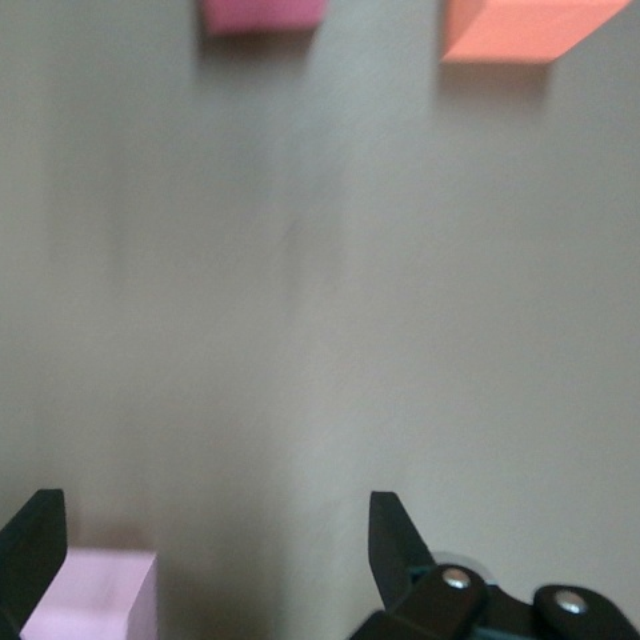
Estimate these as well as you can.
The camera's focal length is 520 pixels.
Estimate the vertical offset, in the gripper frame, from the end-effector axis to the orange block at (526, 27). In millimetres, please. Just the number. Positive means down. Answer: -197
In the hand cam, gripper up or down to aim squarely at the pink block at (92, 592)? Answer: down
How far forward of the tool tip is the pink block at (92, 592), along the tool axis? In millimetres, please. Just the number. Answer: 96
Tell me whether the jaws would still fall short of the orange block at (526, 27) once pushed 140 mm along their axis. Answer: no
Measure the sideways offset of the pink block at (92, 592) from the jaws. In millimetres, please. Just the number. Use signs: + is right. Answer: -72
How far must the arm move sideways so the gripper is aligned with the orange block at (526, 27)? In millimetres, please. Just the number. Count right as positive. Answer: +142
